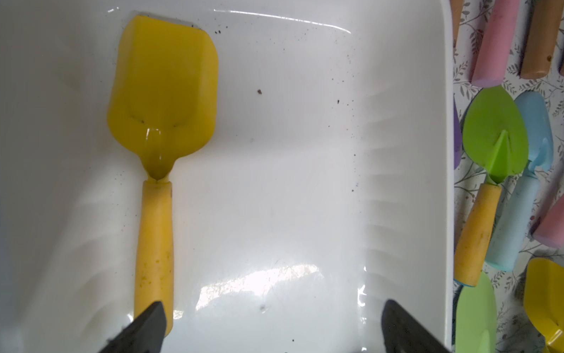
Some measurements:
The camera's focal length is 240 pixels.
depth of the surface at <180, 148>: 143mm
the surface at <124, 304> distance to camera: 162mm
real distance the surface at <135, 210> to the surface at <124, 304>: 62mm
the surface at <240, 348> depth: 193mm
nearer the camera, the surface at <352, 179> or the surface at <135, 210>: the surface at <135, 210>
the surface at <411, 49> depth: 176mm
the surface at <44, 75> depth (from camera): 115mm
